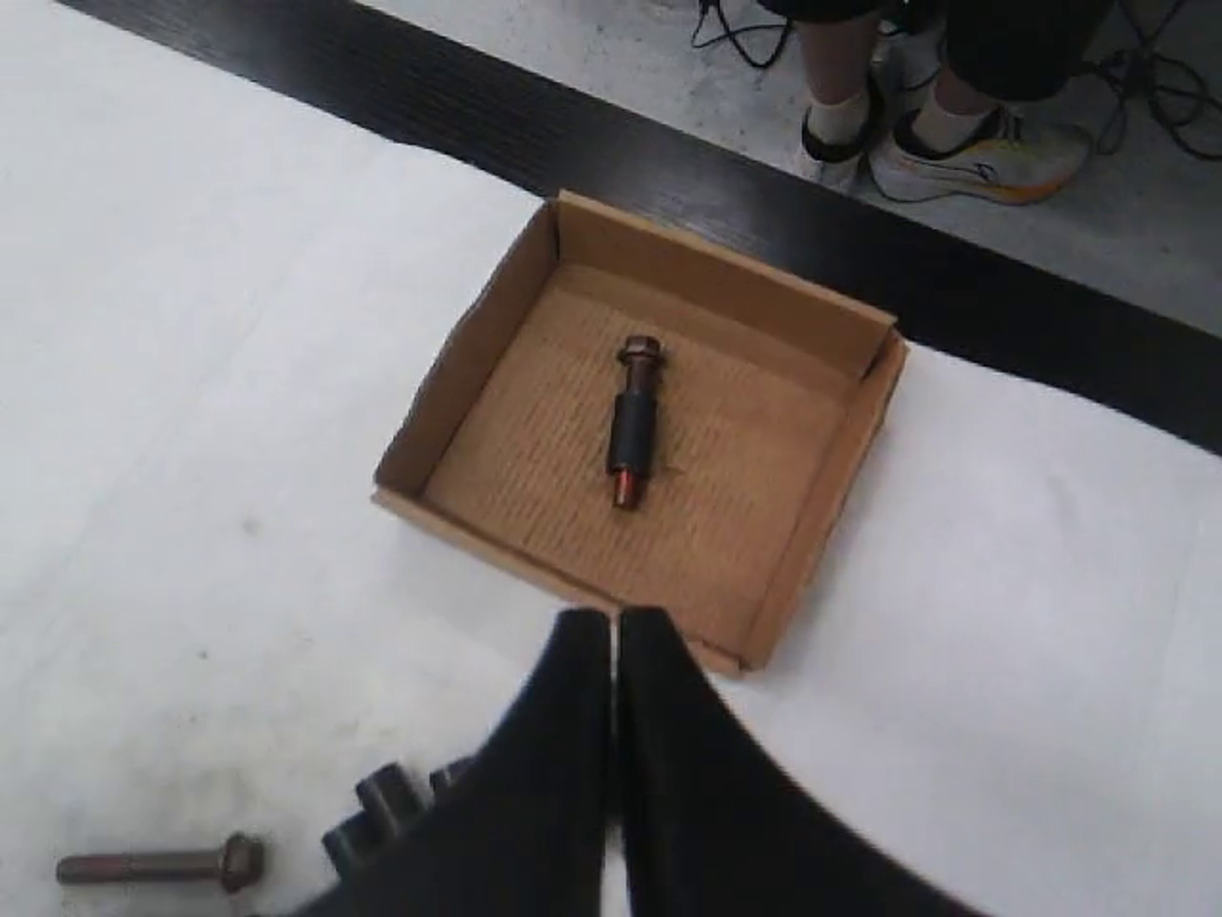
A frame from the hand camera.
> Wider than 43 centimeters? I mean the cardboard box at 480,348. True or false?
false
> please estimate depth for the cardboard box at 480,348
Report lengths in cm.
40.7
